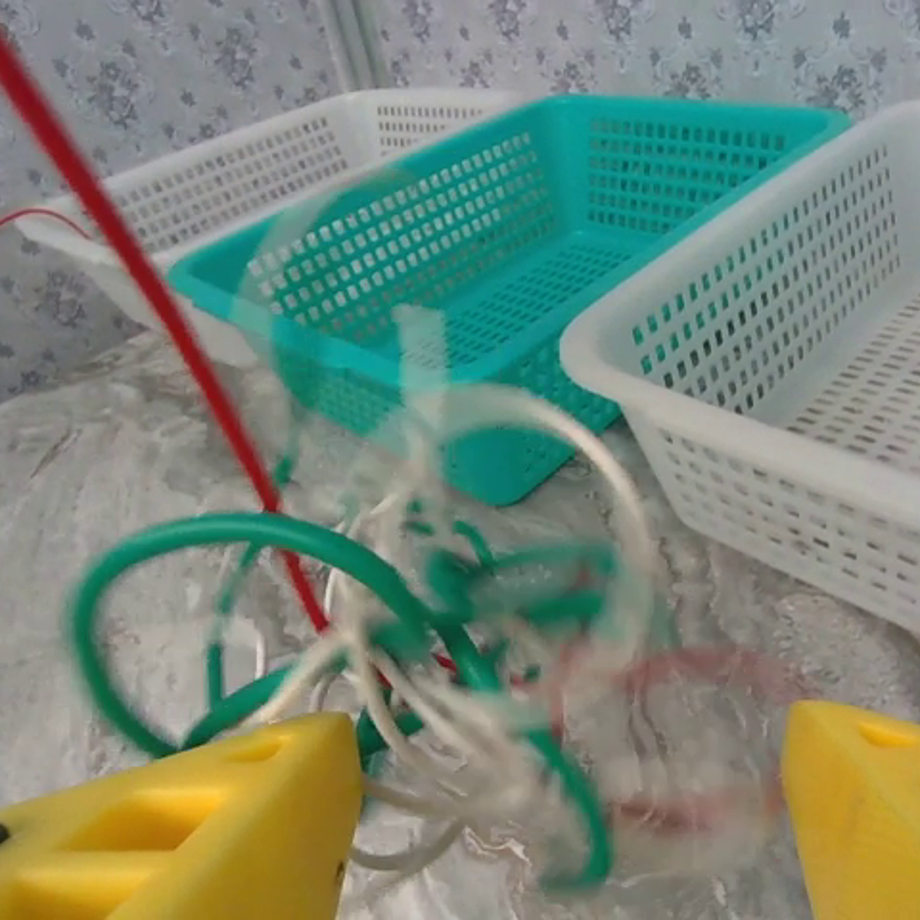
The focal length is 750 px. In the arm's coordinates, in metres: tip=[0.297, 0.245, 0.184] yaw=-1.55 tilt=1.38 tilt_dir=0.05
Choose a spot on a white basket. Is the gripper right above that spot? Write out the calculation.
White basket: pixel (894, 378)
Spot straight below the gripper: below the picture
Gap right in the picture ≈ 0.161 m
Gap up in the picture ≈ 0.299 m
Picture right, in the arm's axes = (cos(yaw), sin(yaw)) = (cos(-1.55), sin(-1.55)) = (0.021, -1.000)
Picture up, in the arm's axes = (-sin(yaw), cos(yaw)) = (1.000, 0.021)
Move = gap right · picture right + gap up · picture up = 0.161 · (0.021, -1.000) + 0.299 · (1.000, 0.021) = (0.302, -0.155) m
New position = tip + move = (0.297, 0.245) + (0.302, -0.155) = (0.599, 0.090) m
Length of the move = √(0.302² + (-0.155)²) = 0.339 m
Lined up (within 0.02 m)? 0.339 ≥ 0.02, so no
